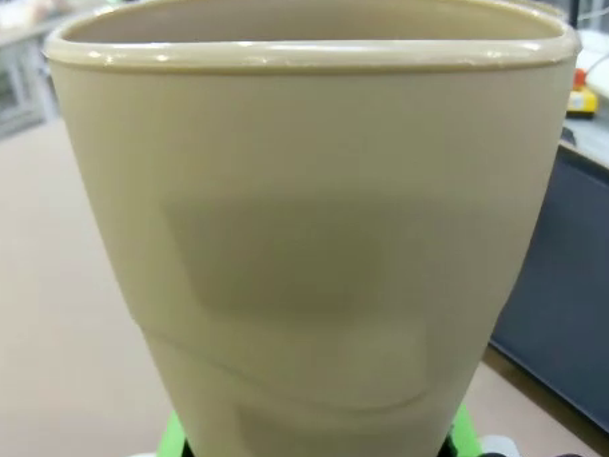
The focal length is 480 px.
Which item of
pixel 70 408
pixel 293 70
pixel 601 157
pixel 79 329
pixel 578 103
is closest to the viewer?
pixel 293 70

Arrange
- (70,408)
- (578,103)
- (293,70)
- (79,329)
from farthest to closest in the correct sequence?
(578,103) > (79,329) > (70,408) > (293,70)

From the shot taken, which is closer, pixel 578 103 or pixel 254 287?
pixel 254 287

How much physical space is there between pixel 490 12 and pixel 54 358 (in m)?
0.280

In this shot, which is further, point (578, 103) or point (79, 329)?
point (578, 103)

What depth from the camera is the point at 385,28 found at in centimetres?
10.3

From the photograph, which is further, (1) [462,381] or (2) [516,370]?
(2) [516,370]

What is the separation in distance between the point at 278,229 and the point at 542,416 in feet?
0.757

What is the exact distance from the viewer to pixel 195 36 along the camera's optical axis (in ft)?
0.316

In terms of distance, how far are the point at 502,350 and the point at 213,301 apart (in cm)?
22.6

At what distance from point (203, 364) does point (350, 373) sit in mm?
22

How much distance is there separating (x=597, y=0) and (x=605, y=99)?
185.3cm

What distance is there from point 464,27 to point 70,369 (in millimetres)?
262

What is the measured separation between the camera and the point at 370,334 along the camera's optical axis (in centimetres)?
6.2

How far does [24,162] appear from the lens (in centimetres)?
48.1

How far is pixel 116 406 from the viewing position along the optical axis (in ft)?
0.762

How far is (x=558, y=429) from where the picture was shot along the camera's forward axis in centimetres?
21.2

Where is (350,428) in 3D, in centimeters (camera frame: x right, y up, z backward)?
(0.8, -3.2, -7.5)

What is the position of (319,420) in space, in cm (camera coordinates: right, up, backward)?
(0.3, -3.0, -7.3)

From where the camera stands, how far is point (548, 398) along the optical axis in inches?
8.96

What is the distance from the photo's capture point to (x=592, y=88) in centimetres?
86.8

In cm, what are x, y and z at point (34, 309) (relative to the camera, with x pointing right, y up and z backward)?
(-18.2, -5.4, -29.2)

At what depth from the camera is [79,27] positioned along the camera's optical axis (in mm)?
70
